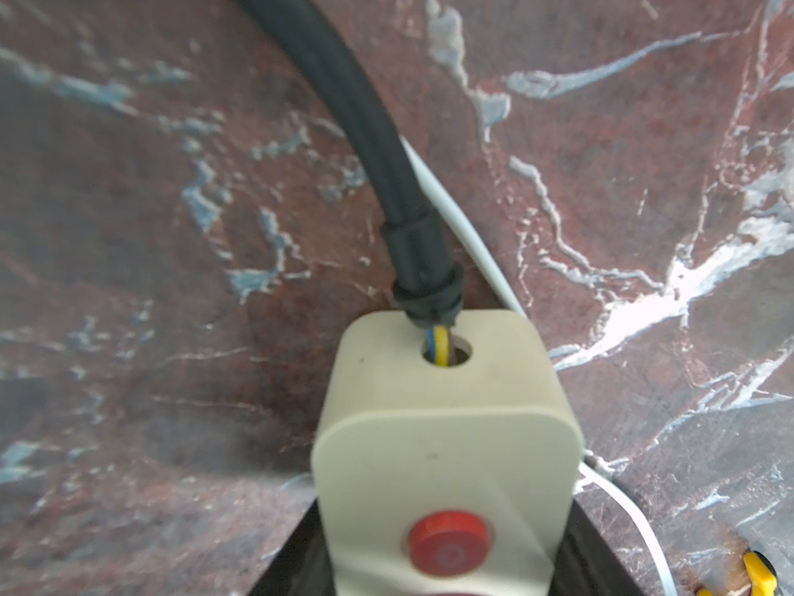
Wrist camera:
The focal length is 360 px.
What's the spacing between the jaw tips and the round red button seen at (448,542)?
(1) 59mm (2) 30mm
(2)
